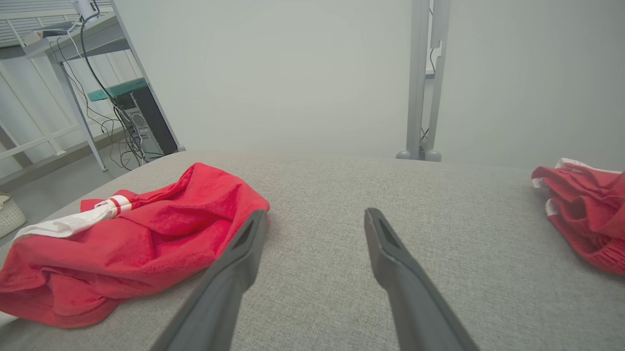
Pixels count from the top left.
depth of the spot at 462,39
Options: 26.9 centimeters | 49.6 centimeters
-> 49.6 centimeters
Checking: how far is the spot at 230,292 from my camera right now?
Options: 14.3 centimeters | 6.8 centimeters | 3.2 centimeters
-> 6.8 centimeters
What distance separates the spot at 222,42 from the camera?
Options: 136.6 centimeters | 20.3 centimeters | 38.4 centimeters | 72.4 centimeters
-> 72.4 centimeters
